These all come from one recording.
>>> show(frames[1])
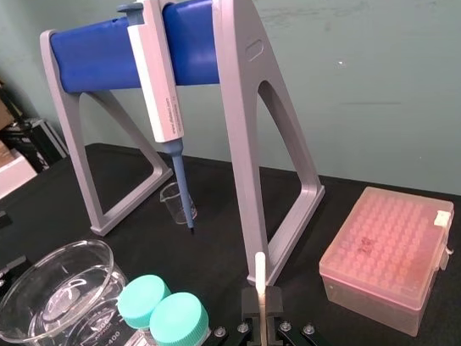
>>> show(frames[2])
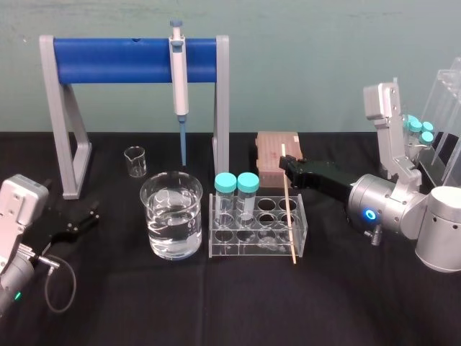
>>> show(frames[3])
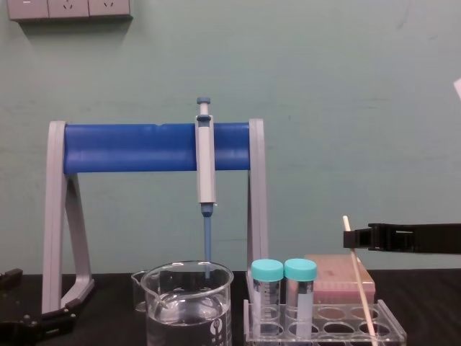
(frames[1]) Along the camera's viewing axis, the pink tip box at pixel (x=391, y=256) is 280 mm out.
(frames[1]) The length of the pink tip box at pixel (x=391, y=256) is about 124 mm.
